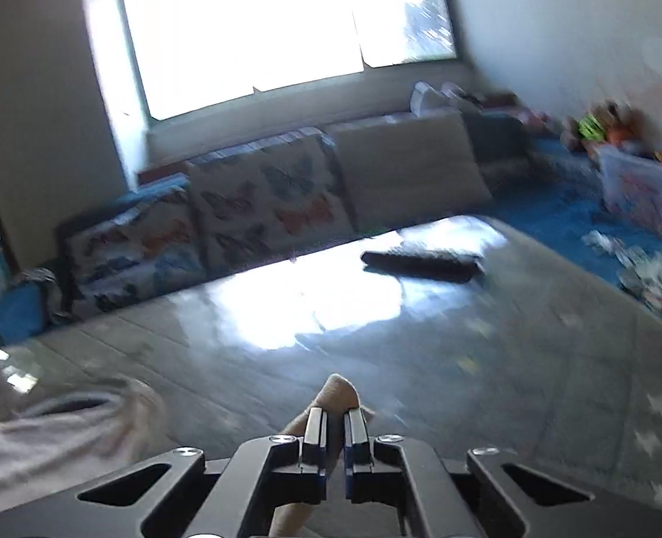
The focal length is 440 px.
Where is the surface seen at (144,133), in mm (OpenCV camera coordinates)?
(-1133, -854, 2418)

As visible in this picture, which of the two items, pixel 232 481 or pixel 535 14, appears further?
pixel 535 14

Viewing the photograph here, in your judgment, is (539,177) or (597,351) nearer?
(597,351)

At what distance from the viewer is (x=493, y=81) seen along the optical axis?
92.32 inches

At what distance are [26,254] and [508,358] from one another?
7.862ft

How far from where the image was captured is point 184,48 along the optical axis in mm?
2426

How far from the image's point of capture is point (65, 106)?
174.4 centimetres

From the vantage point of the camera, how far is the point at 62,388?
17.03 inches

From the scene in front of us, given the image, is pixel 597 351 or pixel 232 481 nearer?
pixel 232 481

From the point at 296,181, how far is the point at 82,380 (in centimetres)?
143.8

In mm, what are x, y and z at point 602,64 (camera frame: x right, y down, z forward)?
(1106, -878, 1400)

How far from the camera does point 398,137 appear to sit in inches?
71.24

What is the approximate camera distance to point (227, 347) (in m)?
0.441

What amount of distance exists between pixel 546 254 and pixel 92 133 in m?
2.060

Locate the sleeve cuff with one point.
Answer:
(339, 389)

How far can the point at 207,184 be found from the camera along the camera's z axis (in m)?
1.782

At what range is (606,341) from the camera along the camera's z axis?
304mm

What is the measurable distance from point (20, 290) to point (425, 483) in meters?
1.975
